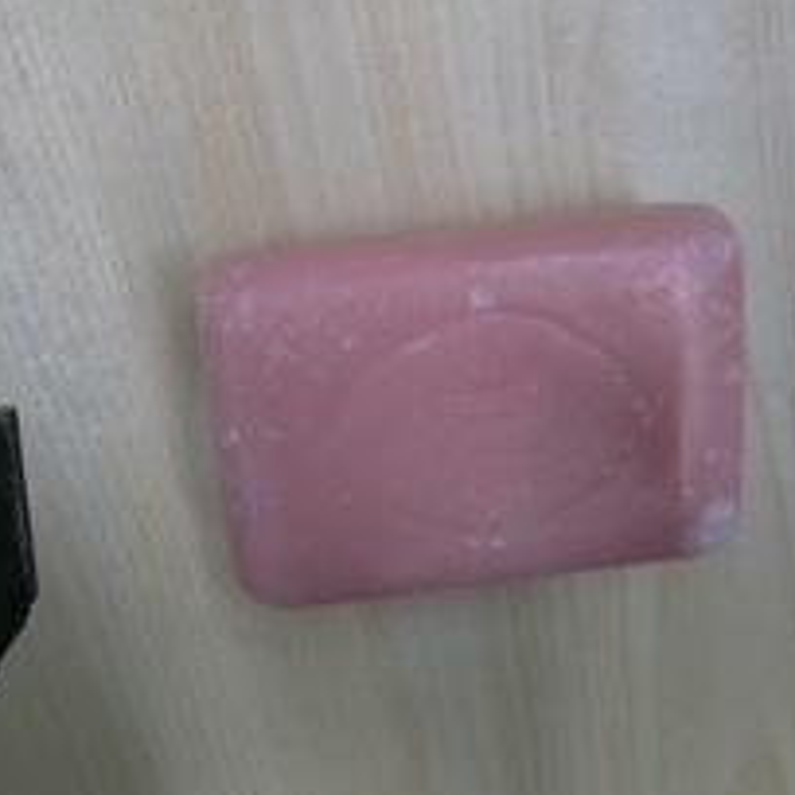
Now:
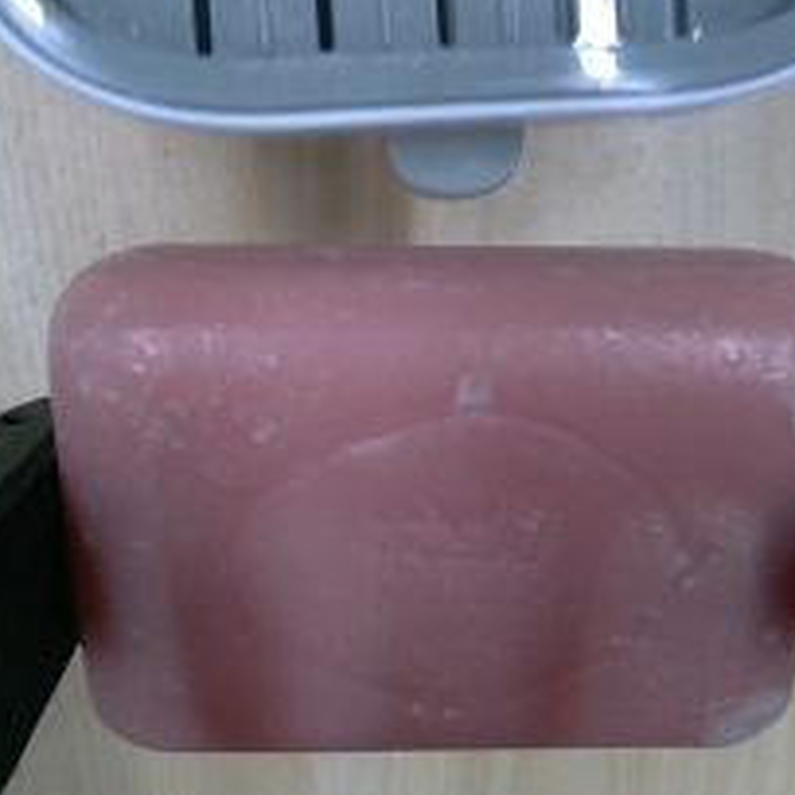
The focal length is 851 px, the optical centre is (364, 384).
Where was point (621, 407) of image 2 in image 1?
moved
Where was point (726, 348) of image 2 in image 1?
moved
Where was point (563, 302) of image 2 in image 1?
moved
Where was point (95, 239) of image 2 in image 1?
out of view
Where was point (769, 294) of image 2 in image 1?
moved
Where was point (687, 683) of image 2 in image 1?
moved
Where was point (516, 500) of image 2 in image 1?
moved
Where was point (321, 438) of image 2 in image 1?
moved
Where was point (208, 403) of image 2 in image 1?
moved
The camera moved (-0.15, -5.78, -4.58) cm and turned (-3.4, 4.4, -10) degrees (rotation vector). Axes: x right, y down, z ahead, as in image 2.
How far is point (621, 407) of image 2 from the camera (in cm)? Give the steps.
In image 1: it moved, so can't triangulate
Depth by eye ≈ 7.0 cm
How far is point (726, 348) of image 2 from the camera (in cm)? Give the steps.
In image 1: it moved, so can't triangulate
Depth by eye ≈ 7.0 cm
